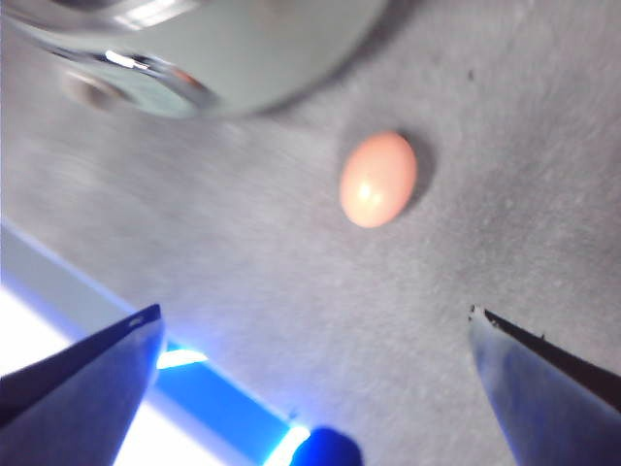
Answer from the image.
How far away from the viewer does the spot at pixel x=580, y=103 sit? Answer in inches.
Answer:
10.2 inches
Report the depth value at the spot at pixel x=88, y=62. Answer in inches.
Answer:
8.8 inches
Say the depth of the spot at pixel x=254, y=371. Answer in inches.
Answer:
12.1 inches
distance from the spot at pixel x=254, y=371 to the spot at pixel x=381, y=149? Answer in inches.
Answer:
6.9 inches
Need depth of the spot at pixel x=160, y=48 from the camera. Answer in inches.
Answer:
8.1 inches
